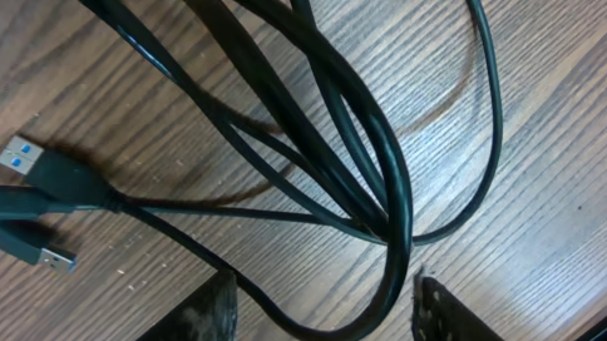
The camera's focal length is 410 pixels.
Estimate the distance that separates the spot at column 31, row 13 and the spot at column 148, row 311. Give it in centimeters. about 14.7 cm
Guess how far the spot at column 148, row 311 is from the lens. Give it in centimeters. about 21.7 cm
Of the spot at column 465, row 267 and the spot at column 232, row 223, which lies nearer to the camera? the spot at column 232, row 223
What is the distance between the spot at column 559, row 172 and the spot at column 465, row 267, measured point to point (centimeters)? about 7.7 cm
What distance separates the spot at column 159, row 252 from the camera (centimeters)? about 20.2 cm
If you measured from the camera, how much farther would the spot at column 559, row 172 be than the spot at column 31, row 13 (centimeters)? about 7.2 cm
